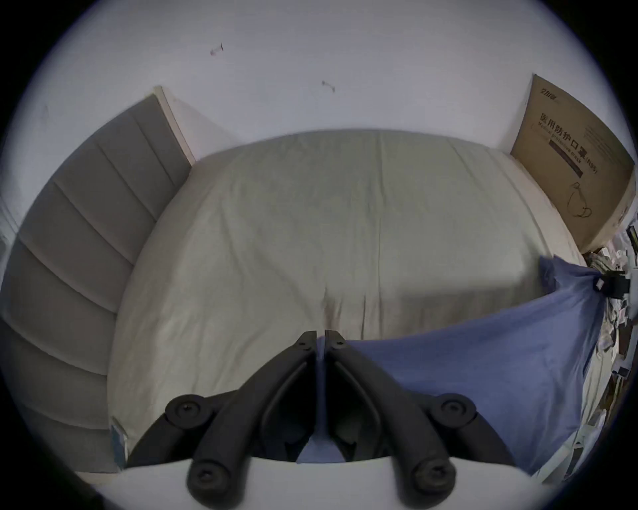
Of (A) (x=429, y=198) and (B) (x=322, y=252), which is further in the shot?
(A) (x=429, y=198)

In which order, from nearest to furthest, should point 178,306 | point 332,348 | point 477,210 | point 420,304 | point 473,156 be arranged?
point 332,348
point 420,304
point 178,306
point 477,210
point 473,156

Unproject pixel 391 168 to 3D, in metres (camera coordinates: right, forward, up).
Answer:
(0.180, 0.415, 0.218)

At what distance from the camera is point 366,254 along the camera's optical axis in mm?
293

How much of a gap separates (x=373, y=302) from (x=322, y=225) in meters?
0.159

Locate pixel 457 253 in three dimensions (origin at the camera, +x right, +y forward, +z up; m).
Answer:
(0.242, 0.274, 0.004)

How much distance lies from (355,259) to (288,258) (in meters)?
0.106

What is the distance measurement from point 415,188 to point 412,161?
0.432 feet

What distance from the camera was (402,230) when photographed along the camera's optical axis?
311 mm

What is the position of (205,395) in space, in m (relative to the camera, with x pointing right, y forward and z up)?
(-0.166, 0.193, -0.205)

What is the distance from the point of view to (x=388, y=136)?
1.715ft

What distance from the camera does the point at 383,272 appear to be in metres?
0.273

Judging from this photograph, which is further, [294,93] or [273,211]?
[294,93]

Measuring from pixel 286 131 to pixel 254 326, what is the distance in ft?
2.145

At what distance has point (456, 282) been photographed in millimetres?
248

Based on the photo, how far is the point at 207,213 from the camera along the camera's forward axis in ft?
1.316

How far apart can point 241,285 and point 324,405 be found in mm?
241

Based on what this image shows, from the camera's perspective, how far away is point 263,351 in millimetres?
229

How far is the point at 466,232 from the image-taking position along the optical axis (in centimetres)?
29.5

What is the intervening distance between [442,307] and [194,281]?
416 mm

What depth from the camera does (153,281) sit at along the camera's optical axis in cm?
31.5

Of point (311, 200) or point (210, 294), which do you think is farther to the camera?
point (311, 200)

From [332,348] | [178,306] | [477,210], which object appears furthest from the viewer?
[477,210]
